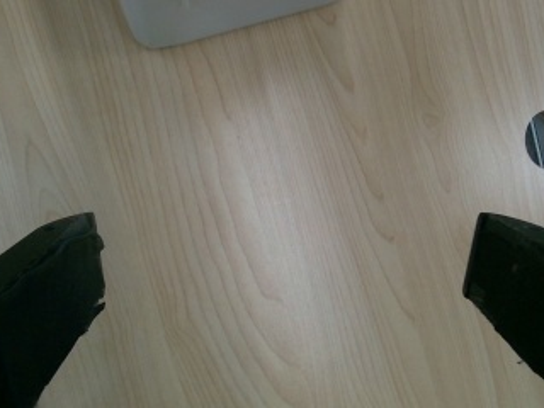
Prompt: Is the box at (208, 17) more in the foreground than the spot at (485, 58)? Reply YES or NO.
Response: YES.

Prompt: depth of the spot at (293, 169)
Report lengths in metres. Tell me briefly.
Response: Roughly 0.27 m from the viewpoint.

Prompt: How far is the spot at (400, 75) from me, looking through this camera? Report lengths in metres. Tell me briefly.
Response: About 0.28 m.

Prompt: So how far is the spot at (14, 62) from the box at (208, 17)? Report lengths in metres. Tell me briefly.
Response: Around 0.13 m.

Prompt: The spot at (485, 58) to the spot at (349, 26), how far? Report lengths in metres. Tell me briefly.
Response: About 0.12 m, straight-line.

